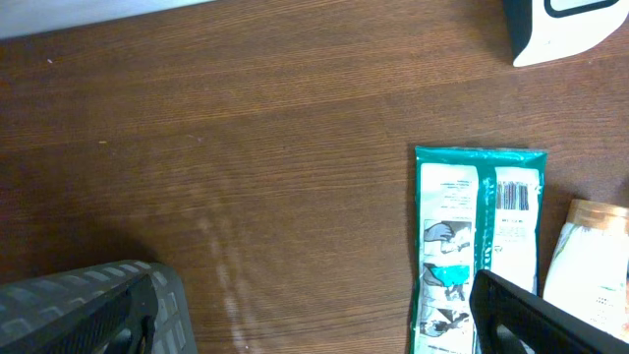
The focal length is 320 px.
Q1. In a per-half count of items, which half's total, left or right, does the barcode add to?
A1. right

Q2. Could the gripper sweep through the whole left half of the photo and hit the green packet located at (479, 190)?
A2. no

Q3. Which half, top or bottom, does the barcode occupy after the frame is given a three-quarter turn anticlockwise?
A3. bottom

